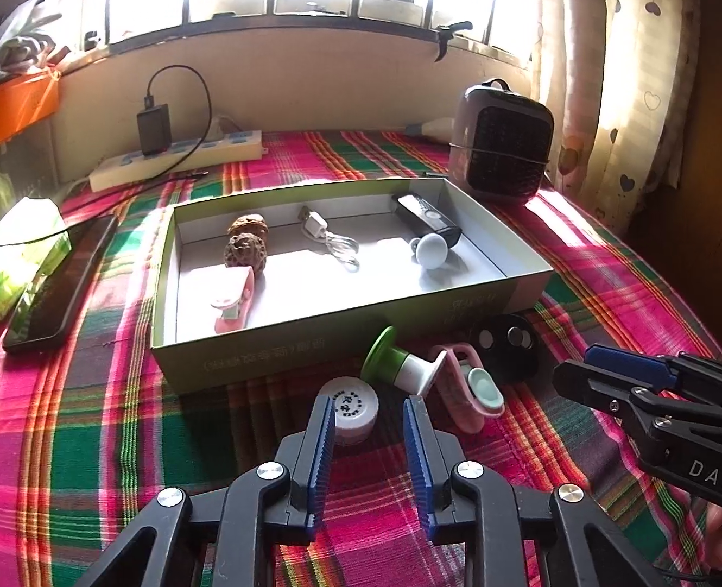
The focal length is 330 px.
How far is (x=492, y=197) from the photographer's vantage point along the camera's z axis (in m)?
0.353

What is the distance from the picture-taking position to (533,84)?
479 mm

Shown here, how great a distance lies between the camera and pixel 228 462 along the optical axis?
0.128m

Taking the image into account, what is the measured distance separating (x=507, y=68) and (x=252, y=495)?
2.609 ft

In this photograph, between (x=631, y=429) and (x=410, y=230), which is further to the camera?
(x=410, y=230)

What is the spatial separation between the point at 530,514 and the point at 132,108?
2.120 ft

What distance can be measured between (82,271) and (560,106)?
0.707m

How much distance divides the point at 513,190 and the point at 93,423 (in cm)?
43.0

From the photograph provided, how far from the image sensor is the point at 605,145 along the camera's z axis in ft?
2.098

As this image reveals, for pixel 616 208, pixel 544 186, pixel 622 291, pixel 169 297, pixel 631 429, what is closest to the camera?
pixel 631 429

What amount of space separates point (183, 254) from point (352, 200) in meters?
0.148

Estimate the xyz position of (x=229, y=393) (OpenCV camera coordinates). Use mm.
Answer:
(-67, 49, 154)

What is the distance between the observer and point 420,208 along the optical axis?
272mm

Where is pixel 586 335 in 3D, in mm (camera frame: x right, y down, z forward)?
(171, 29, 211)

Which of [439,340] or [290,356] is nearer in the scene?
[290,356]

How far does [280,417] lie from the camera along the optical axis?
149 mm

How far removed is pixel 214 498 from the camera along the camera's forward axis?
0.066 meters

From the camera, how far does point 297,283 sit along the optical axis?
220mm

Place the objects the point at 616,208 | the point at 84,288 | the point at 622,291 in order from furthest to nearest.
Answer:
the point at 616,208 → the point at 622,291 → the point at 84,288

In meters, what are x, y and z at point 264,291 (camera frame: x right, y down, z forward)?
(-0.062, -0.002, 0.211)

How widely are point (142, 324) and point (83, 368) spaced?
0.165ft

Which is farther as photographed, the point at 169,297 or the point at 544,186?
the point at 544,186

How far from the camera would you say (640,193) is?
67.0 centimetres
